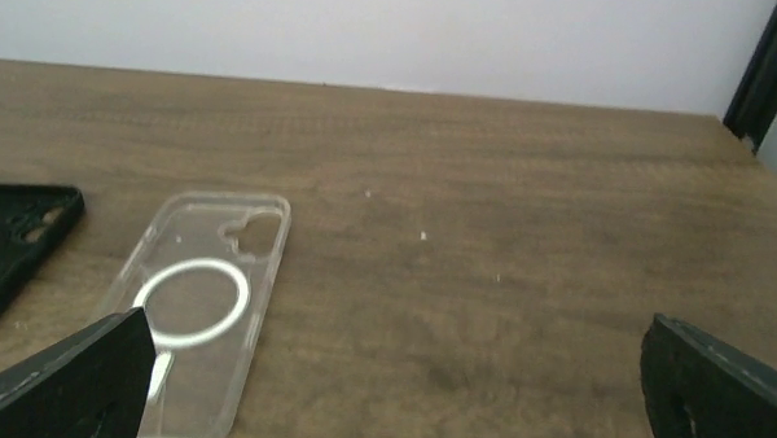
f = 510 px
(1) Robot, how far are your fingertips from the black case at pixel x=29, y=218, in cm? Say it as you would aloud.
Solution: Twenty-nine centimetres.
